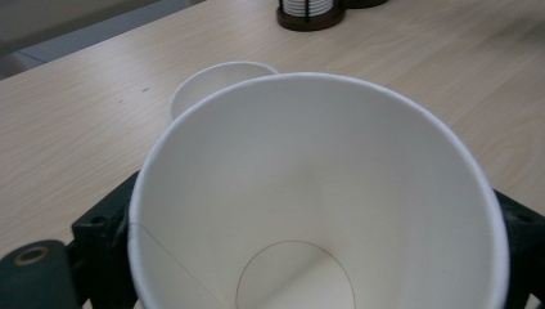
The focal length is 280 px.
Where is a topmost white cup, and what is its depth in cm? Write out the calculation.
Location: (225, 74)
Edges: (170, 103), (257, 63)
Size in pixels = √((257 - 170)² + (103 - 63)²) = 96 px
Real size ≈ 6.5 cm
Distance = focal length × real size / size in pixels = 280 × 6.5 / 96 = 19.0 cm
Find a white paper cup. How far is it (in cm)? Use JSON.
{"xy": [315, 202], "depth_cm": 12.4}
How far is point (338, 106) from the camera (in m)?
0.094
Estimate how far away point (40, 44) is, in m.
1.322
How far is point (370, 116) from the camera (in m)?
0.090
